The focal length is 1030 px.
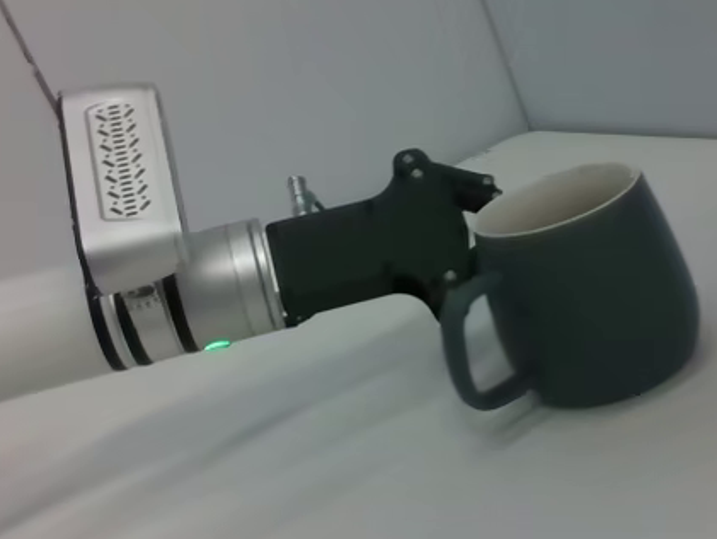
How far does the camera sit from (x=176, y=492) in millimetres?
535

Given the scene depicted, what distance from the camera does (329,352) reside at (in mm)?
628

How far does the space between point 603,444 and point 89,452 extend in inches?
13.24

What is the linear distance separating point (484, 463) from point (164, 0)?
506 millimetres

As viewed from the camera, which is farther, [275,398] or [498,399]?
[275,398]

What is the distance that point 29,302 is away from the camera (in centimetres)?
46.4

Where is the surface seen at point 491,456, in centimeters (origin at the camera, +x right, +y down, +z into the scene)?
(5.8, 8.1, 44.5)

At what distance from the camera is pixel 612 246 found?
0.426m

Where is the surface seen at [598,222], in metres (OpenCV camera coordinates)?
(0.100, -0.019, 0.423)

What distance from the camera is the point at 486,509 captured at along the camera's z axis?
1.349ft

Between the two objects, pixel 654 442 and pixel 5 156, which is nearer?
pixel 654 442

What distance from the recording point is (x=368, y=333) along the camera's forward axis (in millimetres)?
633

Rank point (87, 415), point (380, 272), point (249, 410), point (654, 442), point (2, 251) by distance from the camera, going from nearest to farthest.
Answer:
point (654, 442)
point (380, 272)
point (249, 410)
point (87, 415)
point (2, 251)

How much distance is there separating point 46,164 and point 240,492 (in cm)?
38.9

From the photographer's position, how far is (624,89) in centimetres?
78.0

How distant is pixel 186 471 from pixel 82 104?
20.5 centimetres

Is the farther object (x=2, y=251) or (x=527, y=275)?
(x=2, y=251)

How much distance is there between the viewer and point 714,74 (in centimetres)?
68.5

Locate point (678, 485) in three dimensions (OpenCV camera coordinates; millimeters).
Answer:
(118, 80, 376)

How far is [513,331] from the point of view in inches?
17.97

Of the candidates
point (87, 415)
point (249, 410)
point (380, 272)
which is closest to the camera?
point (380, 272)

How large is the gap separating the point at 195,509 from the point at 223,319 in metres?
0.103

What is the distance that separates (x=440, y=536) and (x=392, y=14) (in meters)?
0.570
